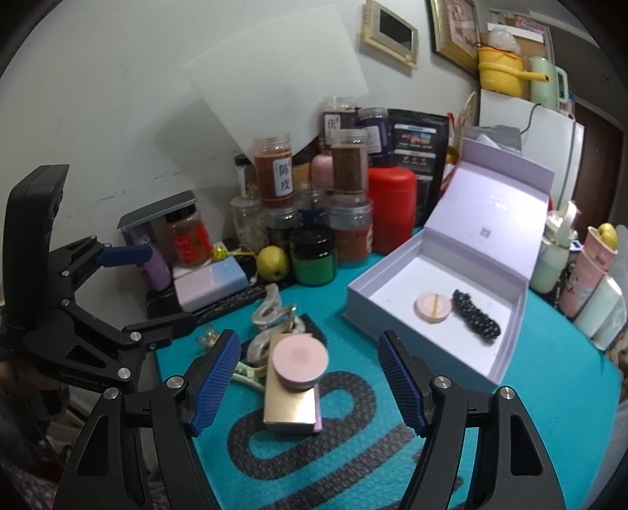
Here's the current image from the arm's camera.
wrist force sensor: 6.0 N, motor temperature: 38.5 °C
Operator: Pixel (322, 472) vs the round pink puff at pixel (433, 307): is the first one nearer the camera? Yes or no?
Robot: yes
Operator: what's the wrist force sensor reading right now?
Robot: 6.0 N
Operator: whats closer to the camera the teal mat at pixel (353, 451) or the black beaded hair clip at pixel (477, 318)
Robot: the teal mat
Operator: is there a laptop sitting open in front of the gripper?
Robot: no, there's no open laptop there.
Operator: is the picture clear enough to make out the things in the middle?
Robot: yes, the things in the middle are reasonably clear.
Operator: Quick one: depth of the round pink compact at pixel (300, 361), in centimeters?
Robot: 19.8 cm
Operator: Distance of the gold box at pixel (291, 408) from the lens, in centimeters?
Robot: 18.4 cm
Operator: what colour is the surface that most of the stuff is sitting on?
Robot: it's a teal or turquoise surface with some dark markings.
